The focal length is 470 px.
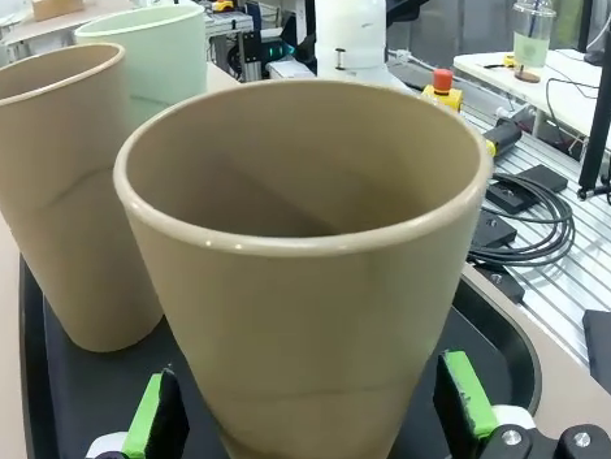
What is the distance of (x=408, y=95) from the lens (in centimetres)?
12.8

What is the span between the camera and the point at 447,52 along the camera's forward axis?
3.438 m

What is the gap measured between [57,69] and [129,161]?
162 mm

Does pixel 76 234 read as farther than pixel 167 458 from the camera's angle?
Yes

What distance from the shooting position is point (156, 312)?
26.7 cm

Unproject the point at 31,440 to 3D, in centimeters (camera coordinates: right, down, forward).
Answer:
(-13.2, 10.3, 18.6)

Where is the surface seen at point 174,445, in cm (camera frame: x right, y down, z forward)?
(-3.7, 6.2, 12.2)

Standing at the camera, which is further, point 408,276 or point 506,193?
point 506,193

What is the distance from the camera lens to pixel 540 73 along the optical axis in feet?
3.002

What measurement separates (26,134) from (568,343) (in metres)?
0.497

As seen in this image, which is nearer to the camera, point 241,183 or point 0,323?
point 241,183

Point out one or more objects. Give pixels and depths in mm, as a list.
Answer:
- mint cup [155, 50]: 251 mm
- tray [499, 354]: 246 mm

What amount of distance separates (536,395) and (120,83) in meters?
0.249

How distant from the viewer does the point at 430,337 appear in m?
0.108

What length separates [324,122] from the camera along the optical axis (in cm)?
14.5

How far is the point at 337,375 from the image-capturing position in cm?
9.5

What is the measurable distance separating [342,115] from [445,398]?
0.296 ft

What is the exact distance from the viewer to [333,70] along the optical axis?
0.691 metres
